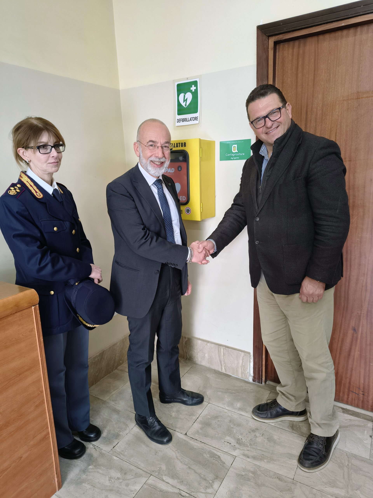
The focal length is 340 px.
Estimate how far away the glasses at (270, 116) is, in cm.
150.0
